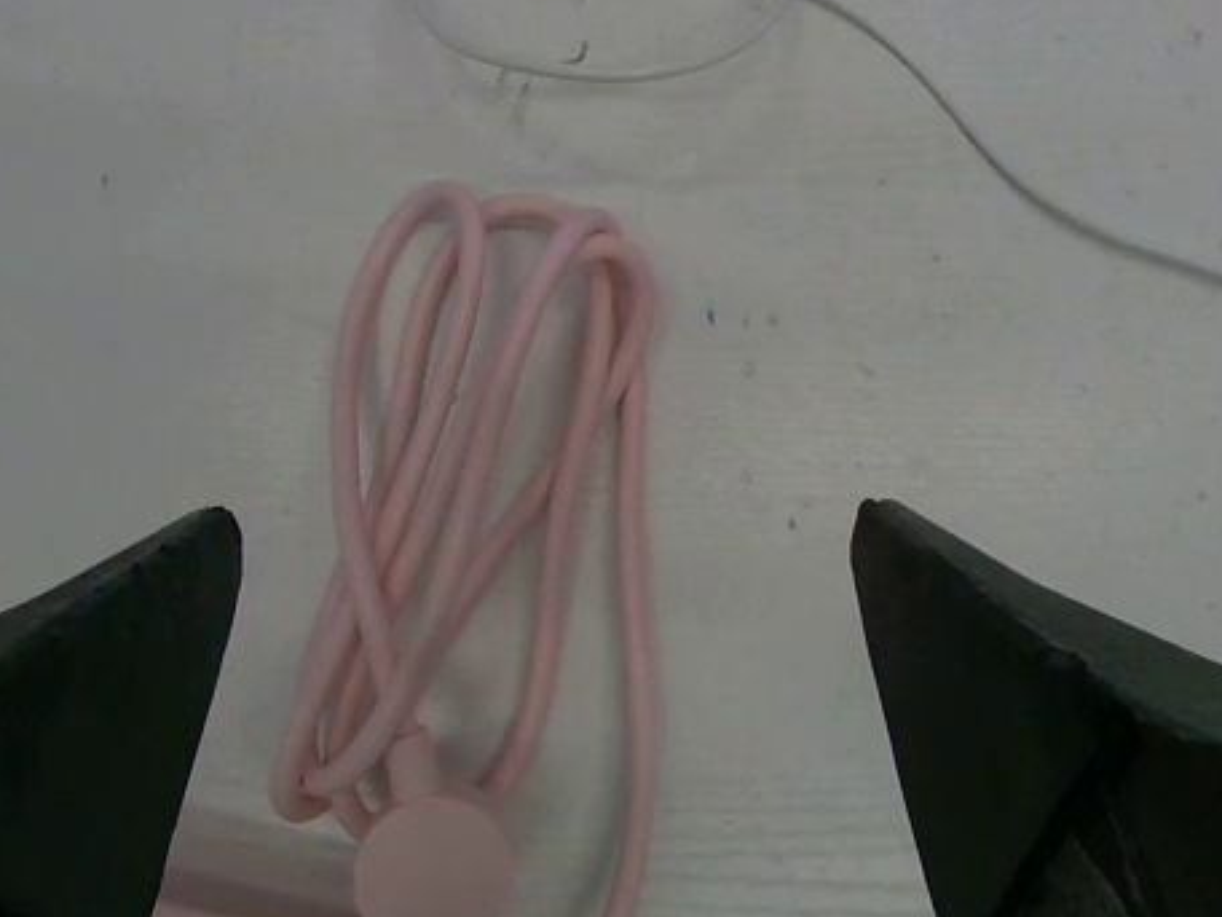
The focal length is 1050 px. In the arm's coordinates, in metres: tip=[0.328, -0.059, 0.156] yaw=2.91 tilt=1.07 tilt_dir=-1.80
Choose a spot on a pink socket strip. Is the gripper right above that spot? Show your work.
Pink socket strip: at (419, 542)
Spot straight below the gripper: (572, 554)
Error right in the image ≈ -0.039 m
Error up in the image ≈ 0.002 m
Image right, in the arm's axes = (cos(yaw), sin(yaw)) = (cos(2.91), sin(2.91)) = (-0.973, 0.230)
Image up, in the arm's axes = (-sin(yaw), cos(yaw)) = (-0.230, -0.973)
Move = error right × image right + error up × image up = -0.039 × (-0.973, 0.230) + 0.002 × (-0.230, -0.973) = (0.037, -0.011) m
New position = tip + move = (0.328, -0.059) + (0.037, -0.011) = (0.365, -0.070) m
Distance to move = √(0.037² + (-0.011)²) = 0.039 m
Lined up (within 0.02 m)? 0.039 ≥ 0.02, so no
